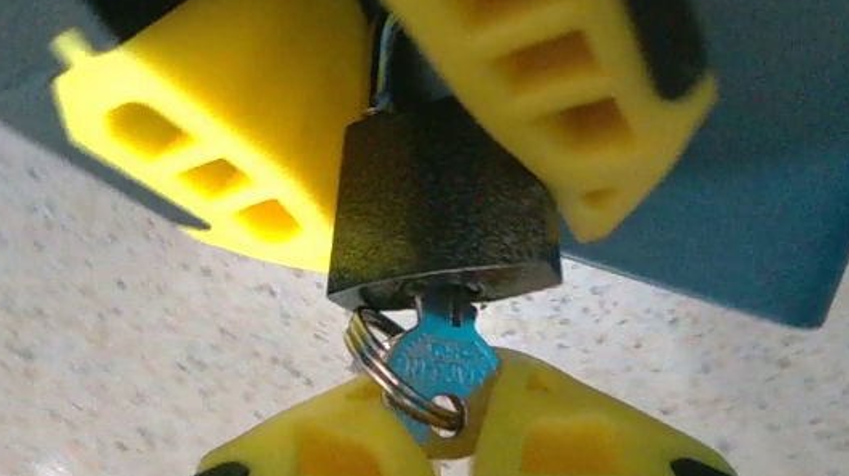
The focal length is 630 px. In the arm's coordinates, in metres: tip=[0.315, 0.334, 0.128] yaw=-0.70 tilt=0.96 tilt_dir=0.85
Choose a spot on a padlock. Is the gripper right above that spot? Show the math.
Padlock: pixel (442, 205)
Where the gripper would land: (456, 393)
Error right in the picture ~ -0.003 m
Error up in the picture ~ 0.017 m
Picture right, in the arm's axes = (cos(yaw), sin(yaw)) = (cos(-0.70), sin(-0.70)) = (0.765, -0.644)
Picture up, in the arm's axes = (-sin(yaw), cos(yaw)) = (0.644, 0.765)
Move = error right * picture right + error up * picture up = -0.003 * (0.765, -0.644) + 0.017 * (0.644, 0.765) = (0.009, 0.015) m
Target = tip + move = (0.315, 0.334) + (0.009, 0.015) = (0.324, 0.349) m
Length of the move = sqrt(0.009**2 + 0.015**2) = 0.017 m
Lined up (within 0.02 m)? 0.017 < 0.02, so yes
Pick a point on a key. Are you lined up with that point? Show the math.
Key: pixel (442, 359)
Where the gripper would land: (456, 393)
Error right in the picture ~ -0.003 m
Error up in the picture ~ 0.002 m
Picture right, in the arm's axes = (cos(yaw), sin(yaw)) = (cos(-0.70), sin(-0.70)) = (0.765, -0.644)
Picture up, in the arm's axes = (-sin(yaw), cos(yaw)) = (0.644, 0.765)
Move = error right * picture right + error up * picture up = -0.003 * (0.765, -0.644) + 0.002 * (0.644, 0.765) = (-0.001, 0.003) m
Target = tip + move = (0.315, 0.334) + (-0.001, 0.003) = (0.314, 0.337) m
Length of the move = sqrt((-0.001)**2 + 0.003**2) = 0.003 m
Lined up (within 0.02 m)? 0.003 < 0.02, so yes
